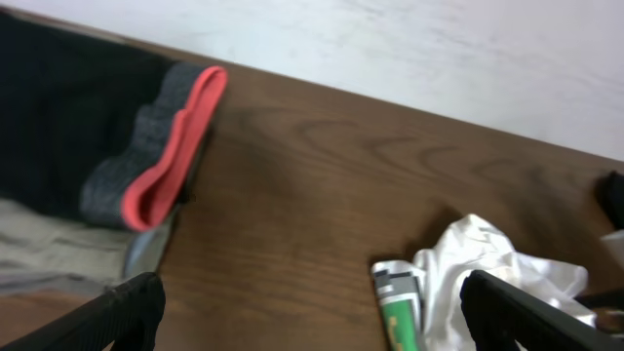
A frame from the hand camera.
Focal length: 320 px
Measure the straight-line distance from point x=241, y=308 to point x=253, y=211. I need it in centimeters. 11.1
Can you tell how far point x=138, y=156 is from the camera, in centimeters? 28.6
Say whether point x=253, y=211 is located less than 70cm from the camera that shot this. yes
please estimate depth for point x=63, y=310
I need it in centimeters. 28.3
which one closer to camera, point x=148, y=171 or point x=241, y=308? point x=148, y=171
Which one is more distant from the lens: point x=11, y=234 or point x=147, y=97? point x=147, y=97
